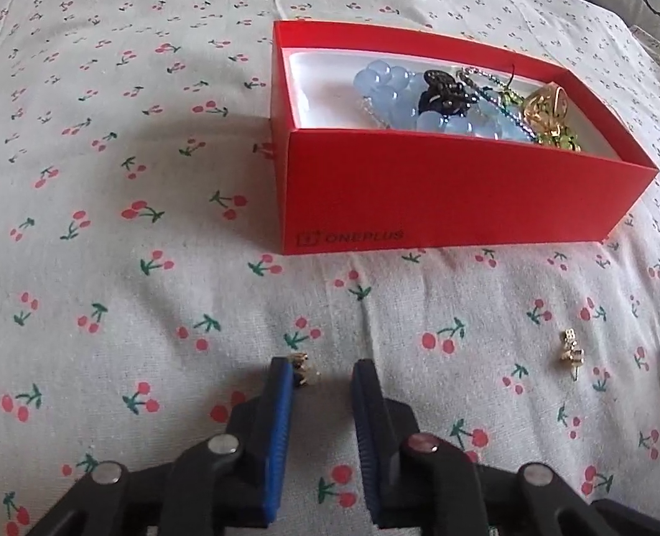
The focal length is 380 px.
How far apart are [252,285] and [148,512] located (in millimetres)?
84

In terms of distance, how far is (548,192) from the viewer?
13.5cm

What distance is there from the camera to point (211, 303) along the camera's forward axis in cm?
12.5

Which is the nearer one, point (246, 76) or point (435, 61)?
point (435, 61)

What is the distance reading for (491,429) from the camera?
113 mm

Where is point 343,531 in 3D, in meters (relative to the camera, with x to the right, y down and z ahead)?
(0.004, 0.074, 0.090)

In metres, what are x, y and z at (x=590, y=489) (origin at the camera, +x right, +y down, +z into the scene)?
(0.097, 0.081, 0.099)

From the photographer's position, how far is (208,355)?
0.378 ft

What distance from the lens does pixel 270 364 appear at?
0.110 metres

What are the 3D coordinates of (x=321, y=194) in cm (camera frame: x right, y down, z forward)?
(-0.3, -2.4, 12.1)

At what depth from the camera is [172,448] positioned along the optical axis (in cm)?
9.8

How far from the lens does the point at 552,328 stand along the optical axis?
0.140 meters

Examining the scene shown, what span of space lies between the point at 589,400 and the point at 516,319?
0.158ft

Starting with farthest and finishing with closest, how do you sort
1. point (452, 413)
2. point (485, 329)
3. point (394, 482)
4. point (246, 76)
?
point (246, 76) → point (485, 329) → point (452, 413) → point (394, 482)

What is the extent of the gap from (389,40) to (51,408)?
20.9cm

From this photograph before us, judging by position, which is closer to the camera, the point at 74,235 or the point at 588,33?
the point at 74,235

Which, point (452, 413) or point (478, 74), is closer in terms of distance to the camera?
point (452, 413)

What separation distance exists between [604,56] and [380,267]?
0.512 m

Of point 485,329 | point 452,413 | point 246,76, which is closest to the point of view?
point 452,413

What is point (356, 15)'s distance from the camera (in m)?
0.270

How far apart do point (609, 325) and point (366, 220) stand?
12.7cm

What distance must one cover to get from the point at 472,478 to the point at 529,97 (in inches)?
7.26

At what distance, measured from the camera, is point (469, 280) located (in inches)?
5.75
